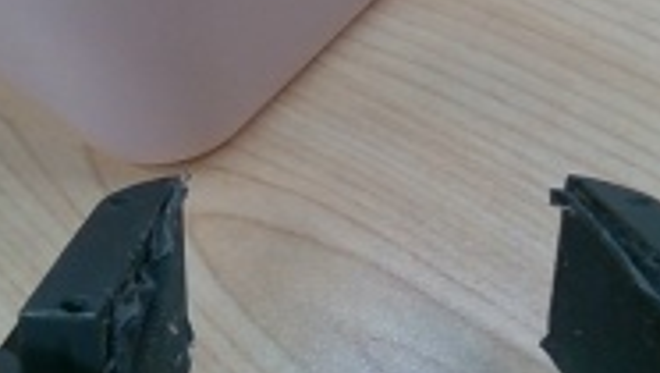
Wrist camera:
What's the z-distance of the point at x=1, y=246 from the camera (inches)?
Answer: 5.6 inches
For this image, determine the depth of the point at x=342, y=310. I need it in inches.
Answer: 5.2 inches
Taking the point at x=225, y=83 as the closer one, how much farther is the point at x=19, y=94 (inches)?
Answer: 0.8 inches
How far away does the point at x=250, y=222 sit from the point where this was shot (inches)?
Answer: 5.6 inches
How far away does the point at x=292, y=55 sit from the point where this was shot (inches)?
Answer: 6.1 inches
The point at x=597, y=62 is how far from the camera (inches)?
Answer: 6.3 inches
